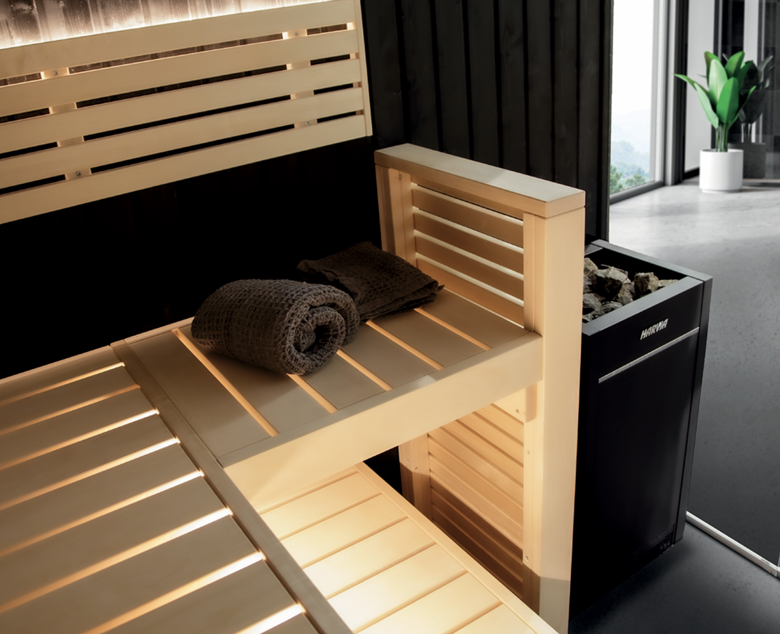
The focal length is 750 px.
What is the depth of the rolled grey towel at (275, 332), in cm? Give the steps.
Endpoints: (196, 312), (356, 335)
True span ~ 28.0 cm
Span in pixels = sqrt((356 - 196)**2 + (335 - 312)**2) = 162 px
Distance from the camera = focal length * true span / span in pixels = 750 * 28.0 / 162 = 129.6 cm
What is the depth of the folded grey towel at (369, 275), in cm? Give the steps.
Endpoints: (298, 265), (440, 288)
True span ~ 29.2 cm
Span in pixels = sqrt((440 - 298)**2 + (288 - 265)**2) = 144 px
Distance from the camera = focal length * true span / span in pixels = 750 * 29.2 / 144 = 152.1 cm
